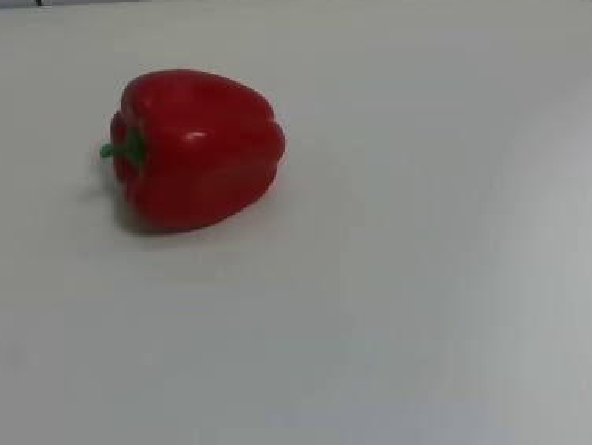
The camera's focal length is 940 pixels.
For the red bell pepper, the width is 0.090 m.
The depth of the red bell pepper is 0.483 m.
